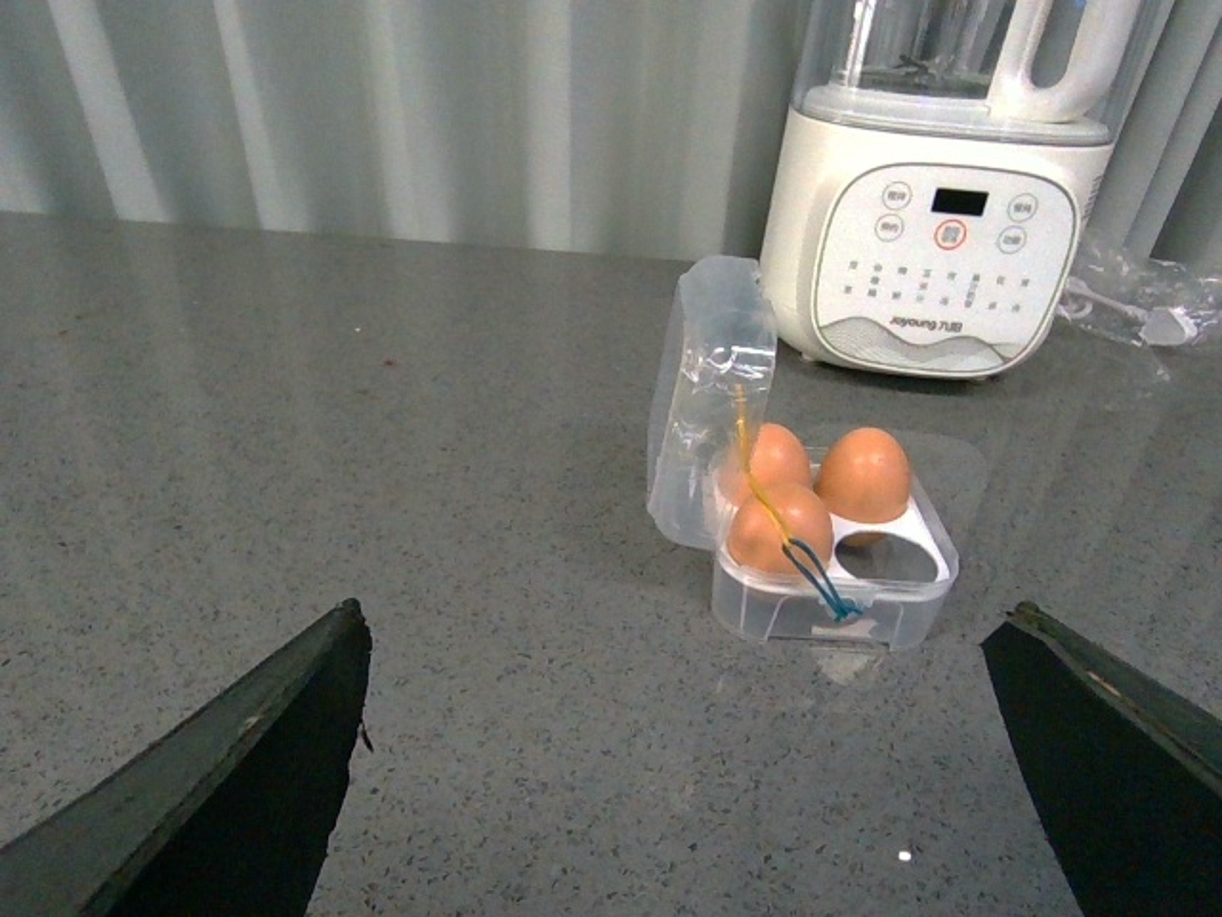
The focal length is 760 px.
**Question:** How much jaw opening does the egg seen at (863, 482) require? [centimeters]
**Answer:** 4.0

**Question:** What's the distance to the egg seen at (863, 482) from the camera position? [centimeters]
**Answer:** 33.8

